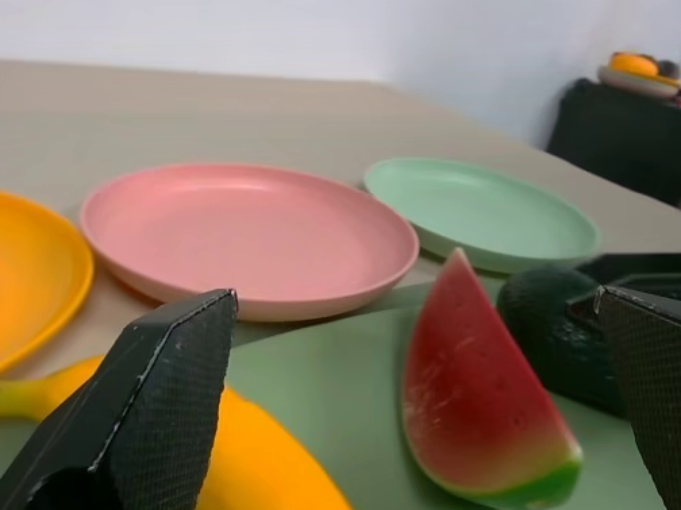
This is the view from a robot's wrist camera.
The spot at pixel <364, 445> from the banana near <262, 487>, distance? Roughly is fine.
7 cm
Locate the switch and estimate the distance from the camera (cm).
not found
